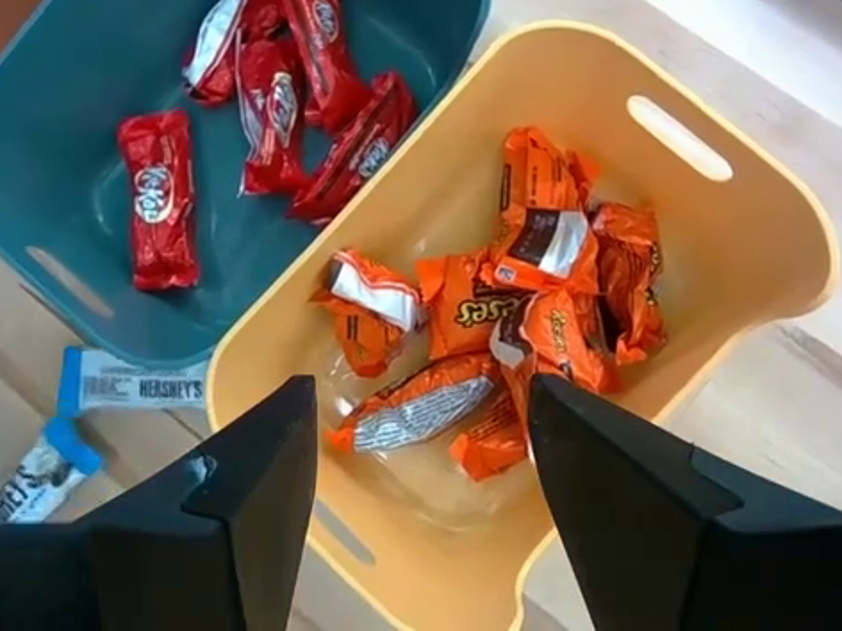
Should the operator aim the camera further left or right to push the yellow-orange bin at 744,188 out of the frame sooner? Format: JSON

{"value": "left"}

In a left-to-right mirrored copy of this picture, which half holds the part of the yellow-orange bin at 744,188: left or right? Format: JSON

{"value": "left"}

